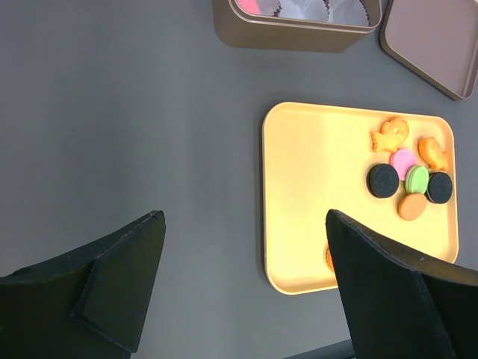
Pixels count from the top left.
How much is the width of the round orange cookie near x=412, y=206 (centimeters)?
4.3 centimeters
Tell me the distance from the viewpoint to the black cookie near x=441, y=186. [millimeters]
412 millimeters
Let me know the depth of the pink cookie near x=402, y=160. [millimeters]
397 millimeters
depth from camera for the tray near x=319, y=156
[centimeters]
36.1 centimeters
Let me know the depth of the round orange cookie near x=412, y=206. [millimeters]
394 millimeters
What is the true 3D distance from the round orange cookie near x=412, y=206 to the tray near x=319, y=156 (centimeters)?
15.5 centimeters
